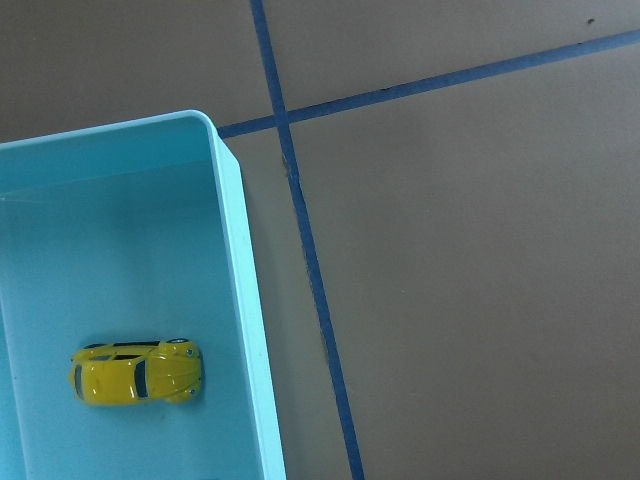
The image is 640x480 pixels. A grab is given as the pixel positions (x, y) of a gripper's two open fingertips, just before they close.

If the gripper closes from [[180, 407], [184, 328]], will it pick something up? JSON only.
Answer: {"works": true}

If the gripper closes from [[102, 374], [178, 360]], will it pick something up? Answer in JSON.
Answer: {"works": false, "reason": "too_narrow"}

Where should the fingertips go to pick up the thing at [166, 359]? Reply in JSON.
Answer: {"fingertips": [[139, 406], [140, 327]]}

